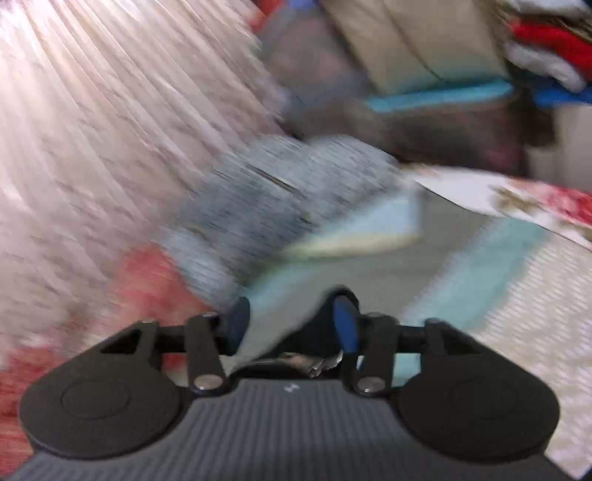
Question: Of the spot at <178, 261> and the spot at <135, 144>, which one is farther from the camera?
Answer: The spot at <135, 144>.

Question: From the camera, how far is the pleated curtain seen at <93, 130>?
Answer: 847 mm.

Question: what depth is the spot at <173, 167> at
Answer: 1015 mm.

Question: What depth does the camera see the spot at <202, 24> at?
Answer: 876 mm.

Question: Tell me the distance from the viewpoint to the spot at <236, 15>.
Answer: 916 mm.

